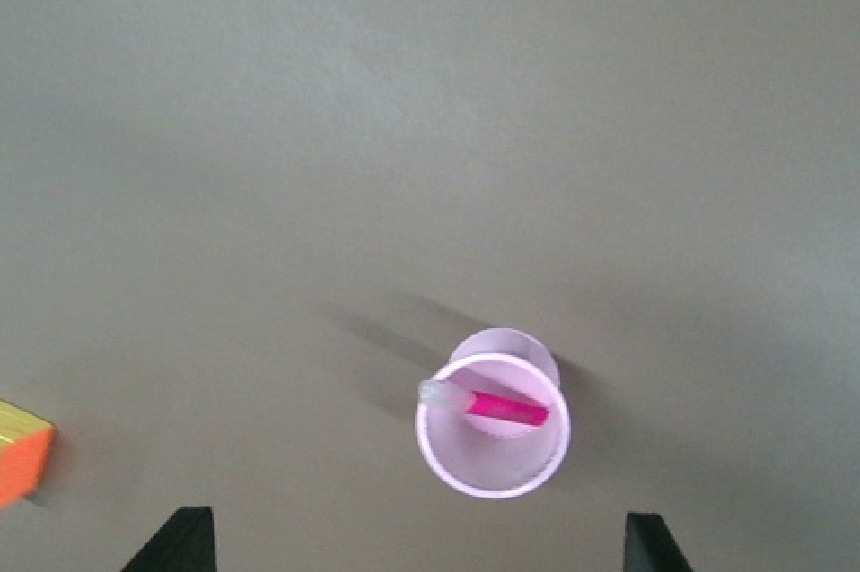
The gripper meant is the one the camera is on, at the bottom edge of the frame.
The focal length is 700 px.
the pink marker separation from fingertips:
237 mm.
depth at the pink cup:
465 mm.
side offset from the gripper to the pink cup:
26 mm to the right.
